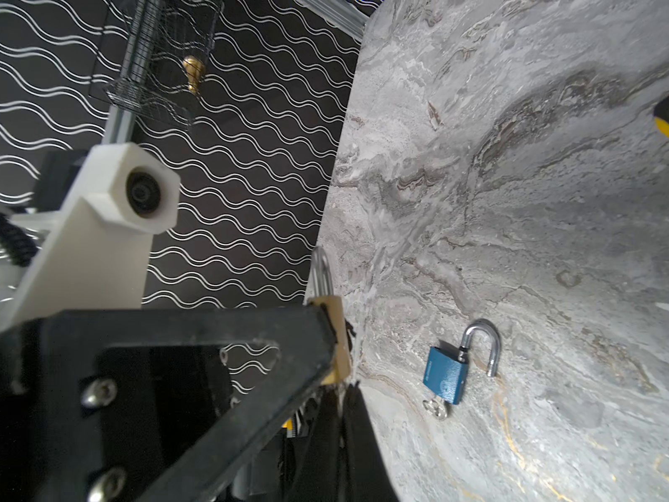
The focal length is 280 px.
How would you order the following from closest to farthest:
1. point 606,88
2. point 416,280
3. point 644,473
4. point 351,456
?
point 351,456, point 644,473, point 606,88, point 416,280

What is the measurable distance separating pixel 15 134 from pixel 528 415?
2.406 feet

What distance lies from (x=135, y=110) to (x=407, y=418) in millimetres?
610

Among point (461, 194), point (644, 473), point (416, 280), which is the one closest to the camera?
point (644, 473)

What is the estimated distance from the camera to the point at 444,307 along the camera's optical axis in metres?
0.283

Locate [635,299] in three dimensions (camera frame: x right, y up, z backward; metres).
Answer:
(0.178, -0.027, -0.162)

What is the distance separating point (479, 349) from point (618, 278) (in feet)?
0.357

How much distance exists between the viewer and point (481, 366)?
238 mm

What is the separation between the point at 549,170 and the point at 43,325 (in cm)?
29.6

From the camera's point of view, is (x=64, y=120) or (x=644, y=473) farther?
(x=64, y=120)

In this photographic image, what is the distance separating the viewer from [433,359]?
0.266 metres

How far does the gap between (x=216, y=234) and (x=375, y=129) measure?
1.218 ft

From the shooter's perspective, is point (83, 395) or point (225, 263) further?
point (225, 263)

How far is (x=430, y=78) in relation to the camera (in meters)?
0.370

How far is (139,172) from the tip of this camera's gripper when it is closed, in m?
0.123

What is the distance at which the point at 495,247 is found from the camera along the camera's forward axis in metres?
0.245

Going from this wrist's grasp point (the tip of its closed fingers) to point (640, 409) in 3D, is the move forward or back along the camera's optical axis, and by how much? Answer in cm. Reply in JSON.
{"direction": "forward", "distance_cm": 5.7}

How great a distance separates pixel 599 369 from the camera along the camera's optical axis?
0.170 metres

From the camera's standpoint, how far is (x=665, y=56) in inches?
6.61

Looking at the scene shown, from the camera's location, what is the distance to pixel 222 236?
593 mm

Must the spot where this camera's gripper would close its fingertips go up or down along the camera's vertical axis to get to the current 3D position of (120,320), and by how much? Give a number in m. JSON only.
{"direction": "up", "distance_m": 0.030}

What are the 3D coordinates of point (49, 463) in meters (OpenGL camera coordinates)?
(-0.069, -0.048, -0.071)

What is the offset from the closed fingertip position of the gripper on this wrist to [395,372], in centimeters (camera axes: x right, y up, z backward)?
(6.9, -8.4, -23.1)

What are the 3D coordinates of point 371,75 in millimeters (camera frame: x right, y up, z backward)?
(72, 320, -535)

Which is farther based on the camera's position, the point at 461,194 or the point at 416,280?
the point at 416,280

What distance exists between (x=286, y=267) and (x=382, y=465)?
23.94 inches

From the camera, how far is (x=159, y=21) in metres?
0.503
